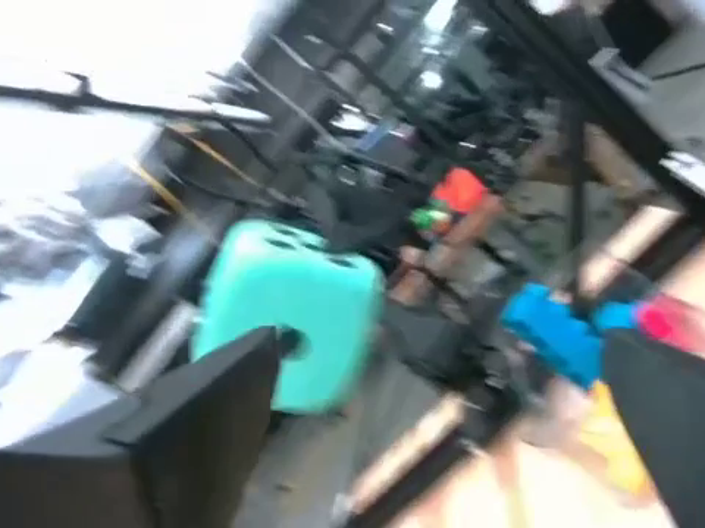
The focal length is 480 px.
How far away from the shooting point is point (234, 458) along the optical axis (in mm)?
86

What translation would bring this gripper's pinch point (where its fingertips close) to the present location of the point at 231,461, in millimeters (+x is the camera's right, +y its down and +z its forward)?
(-43, 15, -22)

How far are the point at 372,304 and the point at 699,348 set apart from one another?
14.95 inches

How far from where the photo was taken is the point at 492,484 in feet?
1.840

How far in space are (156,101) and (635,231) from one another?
2.346 meters

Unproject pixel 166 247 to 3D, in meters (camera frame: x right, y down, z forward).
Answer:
(-1.617, -0.147, 4.366)

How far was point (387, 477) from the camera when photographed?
83.1 cm

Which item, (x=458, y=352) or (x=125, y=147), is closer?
(x=458, y=352)

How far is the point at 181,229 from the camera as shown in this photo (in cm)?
436.5

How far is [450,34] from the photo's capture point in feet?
11.649

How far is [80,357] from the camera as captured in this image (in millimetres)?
4266

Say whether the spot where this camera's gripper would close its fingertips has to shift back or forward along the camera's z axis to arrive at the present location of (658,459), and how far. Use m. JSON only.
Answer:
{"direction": "back", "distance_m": 0.027}

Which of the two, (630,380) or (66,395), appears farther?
(66,395)

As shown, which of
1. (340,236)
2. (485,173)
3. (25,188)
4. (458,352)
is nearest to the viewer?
(340,236)

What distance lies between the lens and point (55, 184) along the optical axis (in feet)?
10.989

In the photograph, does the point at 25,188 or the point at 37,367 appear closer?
the point at 25,188

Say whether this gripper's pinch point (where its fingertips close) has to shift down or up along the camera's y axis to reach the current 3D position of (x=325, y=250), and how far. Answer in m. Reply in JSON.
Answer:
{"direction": "up", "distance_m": 0.028}

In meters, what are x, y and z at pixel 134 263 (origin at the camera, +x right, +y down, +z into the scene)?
(-1.877, -0.005, 4.334)

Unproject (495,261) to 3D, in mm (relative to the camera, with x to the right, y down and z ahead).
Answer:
(954, -15, 3085)

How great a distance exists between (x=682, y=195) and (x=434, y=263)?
1.377 metres

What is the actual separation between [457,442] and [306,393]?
49.9 cm

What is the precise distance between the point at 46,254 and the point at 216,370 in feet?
13.673

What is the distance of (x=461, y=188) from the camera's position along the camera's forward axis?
6.515 ft

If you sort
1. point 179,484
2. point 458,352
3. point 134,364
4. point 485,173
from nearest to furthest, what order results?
point 179,484, point 458,352, point 485,173, point 134,364

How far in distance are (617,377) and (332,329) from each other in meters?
0.165

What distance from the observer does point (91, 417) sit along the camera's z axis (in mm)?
69

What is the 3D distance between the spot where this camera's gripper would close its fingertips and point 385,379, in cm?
427.4
